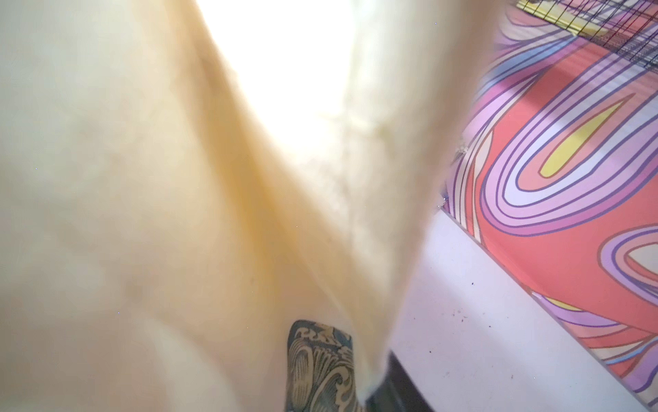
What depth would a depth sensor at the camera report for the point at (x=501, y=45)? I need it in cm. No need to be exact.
44

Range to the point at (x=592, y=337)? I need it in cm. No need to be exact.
45

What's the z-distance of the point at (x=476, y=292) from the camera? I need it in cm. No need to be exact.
46

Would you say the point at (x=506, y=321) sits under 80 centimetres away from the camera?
Yep.

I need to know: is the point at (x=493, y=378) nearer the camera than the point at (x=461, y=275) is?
Yep.

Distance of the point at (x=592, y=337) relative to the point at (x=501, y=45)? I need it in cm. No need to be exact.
56

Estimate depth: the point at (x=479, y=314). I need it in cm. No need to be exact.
44

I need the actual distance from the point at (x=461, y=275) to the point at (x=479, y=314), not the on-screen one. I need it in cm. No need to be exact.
7

